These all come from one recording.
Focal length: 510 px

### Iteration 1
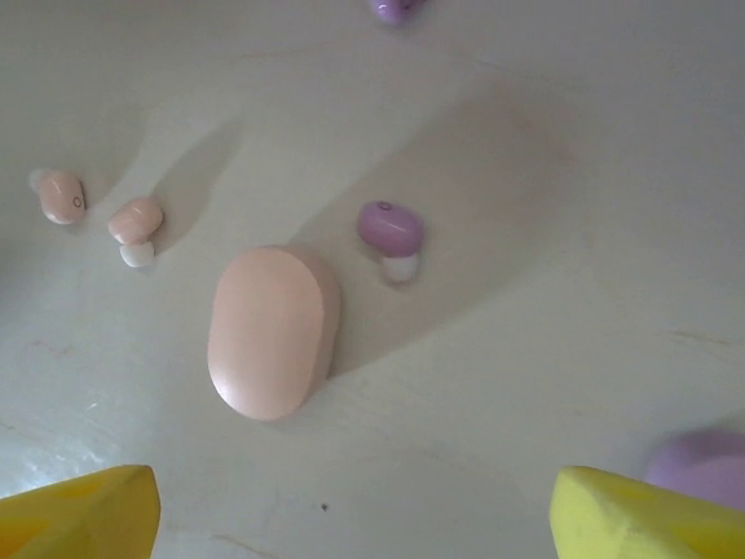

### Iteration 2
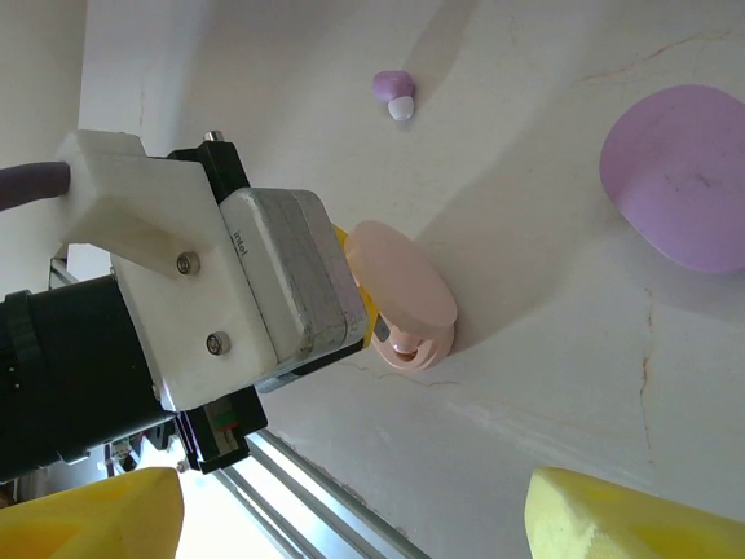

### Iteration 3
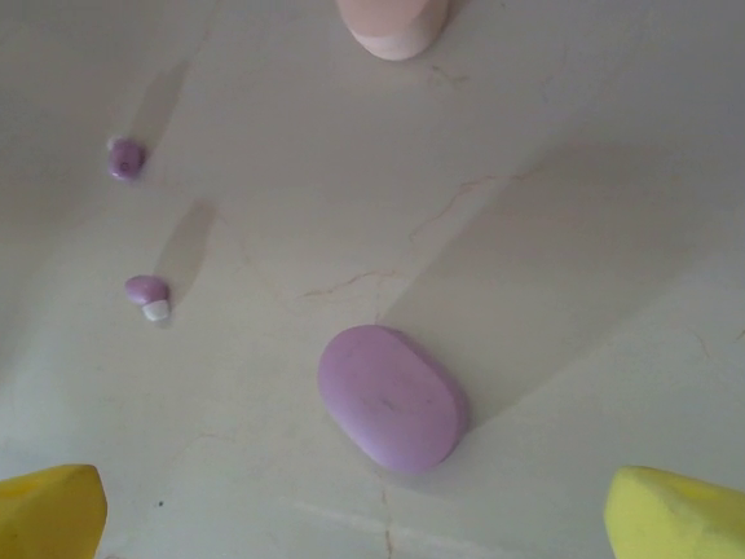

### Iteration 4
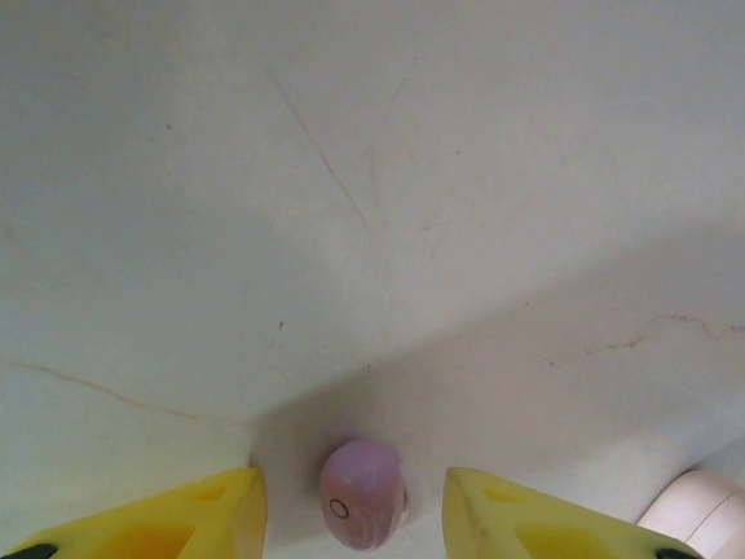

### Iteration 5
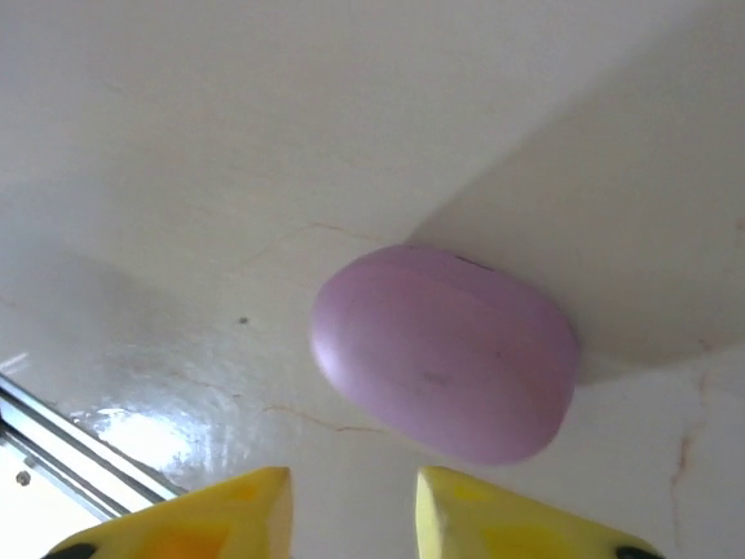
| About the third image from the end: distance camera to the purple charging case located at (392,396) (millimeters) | 178 |
